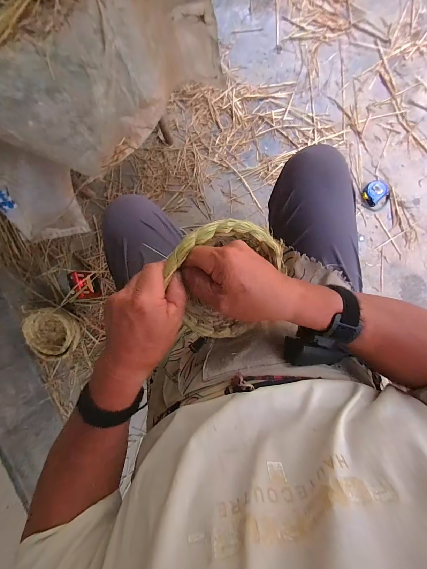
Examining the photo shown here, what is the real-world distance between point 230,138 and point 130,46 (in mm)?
464

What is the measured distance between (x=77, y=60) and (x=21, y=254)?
2.582 ft

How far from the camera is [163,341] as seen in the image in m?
0.276

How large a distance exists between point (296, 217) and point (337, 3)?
103.8 centimetres

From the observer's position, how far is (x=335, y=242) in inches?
16.40

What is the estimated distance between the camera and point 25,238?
2.233ft

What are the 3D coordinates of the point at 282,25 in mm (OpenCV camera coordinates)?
(251, -935, 889)

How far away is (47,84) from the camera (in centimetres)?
43.7

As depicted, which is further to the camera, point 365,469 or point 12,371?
point 12,371

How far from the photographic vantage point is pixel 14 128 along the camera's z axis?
0.463m

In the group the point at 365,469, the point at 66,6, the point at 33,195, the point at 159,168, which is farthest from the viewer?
the point at 159,168

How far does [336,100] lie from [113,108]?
788 mm

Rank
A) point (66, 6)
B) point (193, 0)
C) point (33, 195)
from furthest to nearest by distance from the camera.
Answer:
point (33, 195)
point (193, 0)
point (66, 6)

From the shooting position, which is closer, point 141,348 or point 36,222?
point 141,348

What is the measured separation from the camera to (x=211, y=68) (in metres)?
0.595

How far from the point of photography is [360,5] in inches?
34.47

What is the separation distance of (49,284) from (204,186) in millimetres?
681

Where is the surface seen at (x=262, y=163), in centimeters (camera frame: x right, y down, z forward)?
(17.9, -43.9, 90.0)

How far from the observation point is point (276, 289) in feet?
0.853

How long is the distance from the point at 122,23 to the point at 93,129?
7.52 inches

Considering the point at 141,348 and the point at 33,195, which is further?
the point at 33,195

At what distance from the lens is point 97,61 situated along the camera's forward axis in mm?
447

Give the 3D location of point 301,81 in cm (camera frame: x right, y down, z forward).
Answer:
(31.6, -72.9, 88.6)
